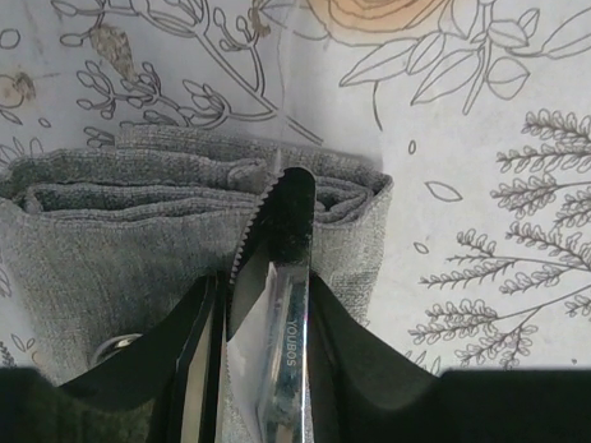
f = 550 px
(1) By what amount is the spot at (405,187) deeper than the spot at (572,36) in meters? Use a full sentence.
Solution: Behind the spot at (572,36), at a greater camera distance, sits the spot at (405,187), by 0.021 m.
(2) Estimate the distance from the camera to the spot at (374,252). Report lengths in meters. Use a full sentence.
Solution: Along the camera's viewing axis, the spot at (374,252) is 0.149 m out.
(3) Length of the straight line joining the spot at (572,36) and the spot at (374,252) in meters? Use a full sentence.
Solution: A straight line from the spot at (572,36) to the spot at (374,252) would be 0.069 m long.
